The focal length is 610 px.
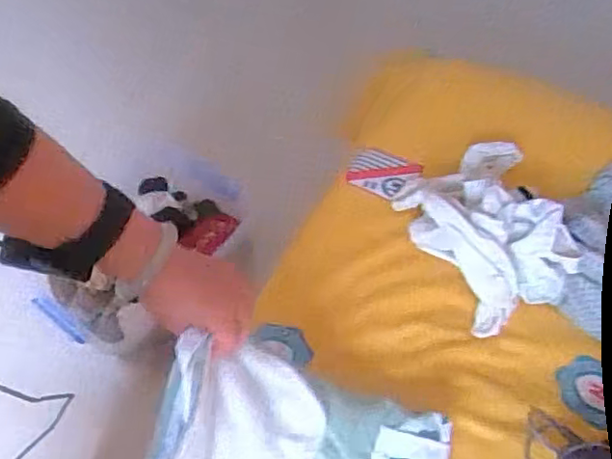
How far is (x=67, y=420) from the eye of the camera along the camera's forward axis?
39.80 inches

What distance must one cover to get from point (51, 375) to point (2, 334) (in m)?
0.10

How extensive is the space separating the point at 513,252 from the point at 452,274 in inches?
3.11

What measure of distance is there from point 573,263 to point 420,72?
1.512 feet

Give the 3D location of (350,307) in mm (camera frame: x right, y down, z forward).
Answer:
(52, 90, 703)

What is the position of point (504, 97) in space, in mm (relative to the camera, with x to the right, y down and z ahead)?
(325, -215, 990)

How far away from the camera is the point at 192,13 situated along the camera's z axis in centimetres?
104.7

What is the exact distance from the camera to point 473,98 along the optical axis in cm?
100.5

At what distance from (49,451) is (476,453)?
2.388 feet

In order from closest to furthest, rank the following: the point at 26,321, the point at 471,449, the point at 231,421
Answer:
the point at 231,421, the point at 471,449, the point at 26,321

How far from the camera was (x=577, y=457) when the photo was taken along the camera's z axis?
0.58 metres

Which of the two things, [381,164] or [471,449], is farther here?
[381,164]

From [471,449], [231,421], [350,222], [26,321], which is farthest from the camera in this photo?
[26,321]

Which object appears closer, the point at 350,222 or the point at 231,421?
the point at 231,421

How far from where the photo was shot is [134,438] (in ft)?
3.35

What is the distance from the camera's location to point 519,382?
0.66 meters

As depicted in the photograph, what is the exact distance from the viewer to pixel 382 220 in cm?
76.1

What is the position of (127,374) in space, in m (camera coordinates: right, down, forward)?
(-0.299, 0.244, 1.017)

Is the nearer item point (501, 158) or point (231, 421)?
point (231, 421)

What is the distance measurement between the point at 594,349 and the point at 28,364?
840mm

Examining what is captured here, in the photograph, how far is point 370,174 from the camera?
794 millimetres

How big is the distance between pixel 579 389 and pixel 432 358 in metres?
0.17

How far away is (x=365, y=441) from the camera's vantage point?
59.0 centimetres
